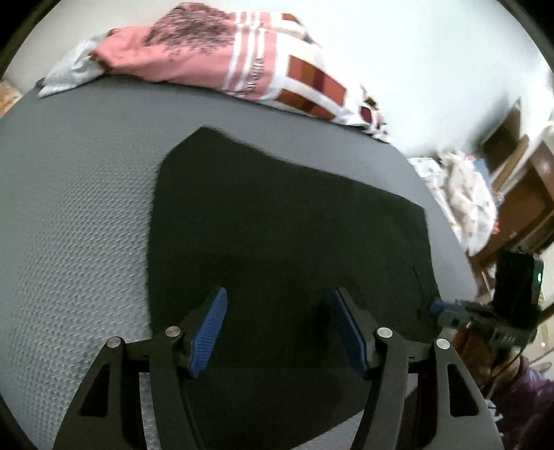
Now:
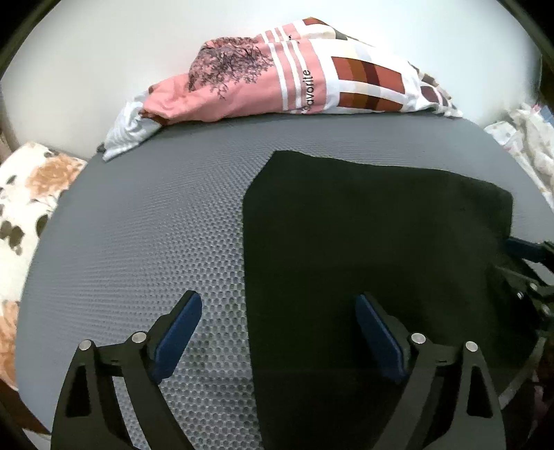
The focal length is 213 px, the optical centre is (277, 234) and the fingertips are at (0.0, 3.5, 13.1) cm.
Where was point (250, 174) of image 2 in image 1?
[171, 144]
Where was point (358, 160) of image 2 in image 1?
[280, 154]
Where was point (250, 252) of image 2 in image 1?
[158, 229]
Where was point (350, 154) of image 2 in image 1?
[273, 148]
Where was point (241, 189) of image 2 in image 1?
[159, 158]
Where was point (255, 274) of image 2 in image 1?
[162, 253]
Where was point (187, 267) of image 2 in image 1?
[90, 236]
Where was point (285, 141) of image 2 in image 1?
[214, 119]
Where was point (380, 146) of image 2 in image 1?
[302, 146]
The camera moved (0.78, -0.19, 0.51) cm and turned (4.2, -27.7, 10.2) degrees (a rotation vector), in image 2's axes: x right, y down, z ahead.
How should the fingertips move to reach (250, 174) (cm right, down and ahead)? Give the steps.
Same point in image 1: (171, 144)
Lens distortion: too large to triangulate
Depth by eye ~ 23.6 cm
Right of the camera ~ -3.1 cm
Down from the camera ~ -6.9 cm
From the fingertips = (right, down, depth) - fingertips = (-3.1, -6.9, 23.6) - (0.0, 3.5, 13.1) = (-3.1, -10.4, 10.5) cm
Between the fingers? no
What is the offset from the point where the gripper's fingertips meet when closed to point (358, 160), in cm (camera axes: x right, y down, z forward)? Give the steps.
Same point in image 1: (280, 154)
Lens distortion: too large to triangulate
Depth by eye ~ 24.5 cm
Right of the camera ~ 10.2 cm
Down from the camera ~ -9.4 cm
From the fingertips = (right, down, depth) - fingertips = (10.2, -9.4, 24.5) - (0.0, 3.5, 13.1) = (10.2, -12.9, 11.4) cm
Between the fingers? no
